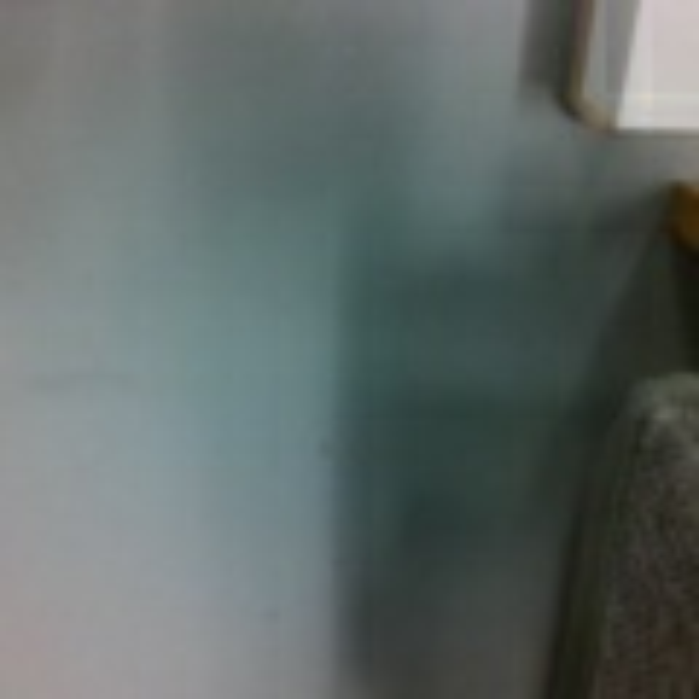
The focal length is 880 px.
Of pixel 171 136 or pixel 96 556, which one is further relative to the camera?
pixel 96 556

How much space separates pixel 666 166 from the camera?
237 mm

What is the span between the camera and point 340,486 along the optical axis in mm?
279

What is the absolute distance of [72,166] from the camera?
0.742ft

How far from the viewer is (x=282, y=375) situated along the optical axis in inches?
10.19

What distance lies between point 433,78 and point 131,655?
213mm

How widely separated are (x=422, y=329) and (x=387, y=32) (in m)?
0.08

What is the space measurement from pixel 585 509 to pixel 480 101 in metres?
0.14

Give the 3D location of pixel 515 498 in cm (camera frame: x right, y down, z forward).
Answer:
(4.4, 3.9, 28.5)

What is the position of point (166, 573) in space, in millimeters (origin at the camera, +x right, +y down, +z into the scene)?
(-69, 64, 290)

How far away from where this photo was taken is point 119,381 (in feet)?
0.84

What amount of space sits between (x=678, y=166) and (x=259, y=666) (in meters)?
0.21

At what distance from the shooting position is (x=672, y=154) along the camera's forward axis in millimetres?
236

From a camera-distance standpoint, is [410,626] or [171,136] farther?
[410,626]

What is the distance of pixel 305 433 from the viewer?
26.9 centimetres

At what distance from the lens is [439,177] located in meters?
0.23

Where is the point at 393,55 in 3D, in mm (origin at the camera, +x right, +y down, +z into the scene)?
(4, -80, 219)

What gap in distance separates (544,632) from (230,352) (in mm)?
151

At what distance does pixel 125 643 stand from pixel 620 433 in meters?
0.18

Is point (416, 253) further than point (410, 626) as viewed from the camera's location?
No

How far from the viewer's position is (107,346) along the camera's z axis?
9.83 inches
